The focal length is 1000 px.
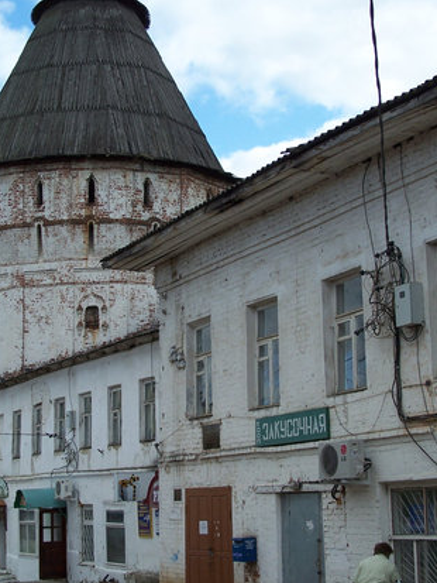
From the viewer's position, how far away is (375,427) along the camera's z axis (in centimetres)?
1221

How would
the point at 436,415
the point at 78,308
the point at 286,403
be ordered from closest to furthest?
the point at 436,415
the point at 286,403
the point at 78,308

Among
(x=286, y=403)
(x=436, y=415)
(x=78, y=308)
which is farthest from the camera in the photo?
(x=78, y=308)

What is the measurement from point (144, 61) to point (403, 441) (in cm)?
2886

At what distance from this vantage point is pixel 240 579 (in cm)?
1483

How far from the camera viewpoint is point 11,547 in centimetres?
2978

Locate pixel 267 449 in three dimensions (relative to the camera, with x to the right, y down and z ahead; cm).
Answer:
(71, 229, 1444)

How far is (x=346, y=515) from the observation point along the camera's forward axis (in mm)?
12631

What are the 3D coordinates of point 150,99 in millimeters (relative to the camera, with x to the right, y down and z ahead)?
(-2488, -6972, 36589)

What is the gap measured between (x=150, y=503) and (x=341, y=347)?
9.50 meters

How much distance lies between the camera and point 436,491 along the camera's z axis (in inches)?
447

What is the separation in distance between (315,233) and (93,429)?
41.1 feet

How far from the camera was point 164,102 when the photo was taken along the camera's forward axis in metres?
37.0

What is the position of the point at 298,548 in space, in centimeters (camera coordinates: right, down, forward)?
(110, 354, 1366)

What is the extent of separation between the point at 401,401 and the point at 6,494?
21.0 metres

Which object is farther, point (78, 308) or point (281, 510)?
point (78, 308)

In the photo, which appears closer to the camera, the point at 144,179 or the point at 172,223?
the point at 172,223

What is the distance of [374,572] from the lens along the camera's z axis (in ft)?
34.7

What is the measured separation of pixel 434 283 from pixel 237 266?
4.60 m

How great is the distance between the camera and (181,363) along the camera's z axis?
56.1 feet

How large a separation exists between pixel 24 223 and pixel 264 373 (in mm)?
20210

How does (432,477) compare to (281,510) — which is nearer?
(432,477)

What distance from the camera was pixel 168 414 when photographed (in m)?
17.3
